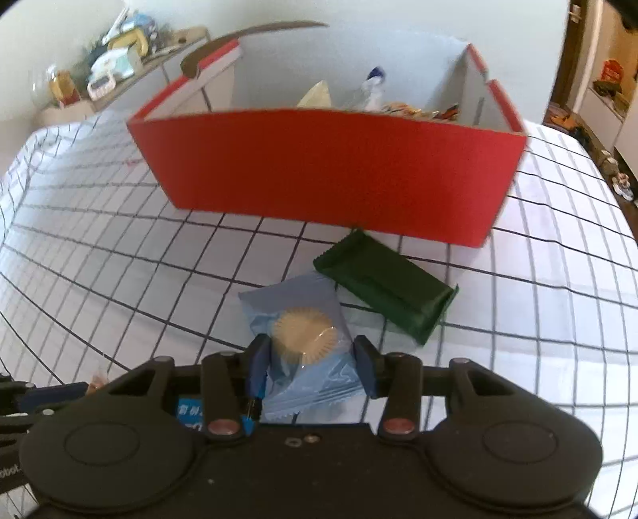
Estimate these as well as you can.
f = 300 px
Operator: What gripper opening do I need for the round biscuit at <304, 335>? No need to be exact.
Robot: 0.03 m.
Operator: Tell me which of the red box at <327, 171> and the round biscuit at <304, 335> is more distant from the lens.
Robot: The red box.
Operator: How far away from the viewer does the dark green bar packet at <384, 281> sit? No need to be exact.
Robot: 0.19 m.
